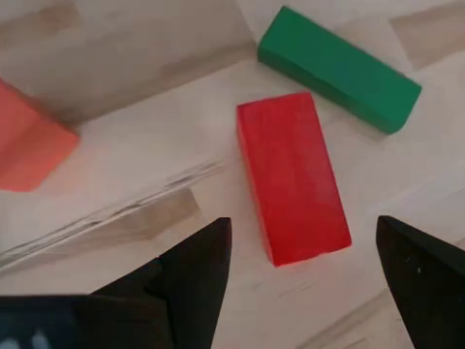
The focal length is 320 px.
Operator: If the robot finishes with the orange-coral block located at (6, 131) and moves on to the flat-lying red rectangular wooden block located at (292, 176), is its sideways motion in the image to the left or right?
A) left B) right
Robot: B
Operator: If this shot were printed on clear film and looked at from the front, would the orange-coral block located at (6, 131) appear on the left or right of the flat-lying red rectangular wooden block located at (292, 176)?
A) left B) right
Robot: A
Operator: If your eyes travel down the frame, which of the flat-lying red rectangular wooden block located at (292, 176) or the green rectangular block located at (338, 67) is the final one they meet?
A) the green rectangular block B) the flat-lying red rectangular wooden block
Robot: B
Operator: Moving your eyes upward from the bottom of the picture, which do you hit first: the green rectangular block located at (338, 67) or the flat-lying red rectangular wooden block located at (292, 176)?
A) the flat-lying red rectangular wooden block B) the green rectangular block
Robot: A
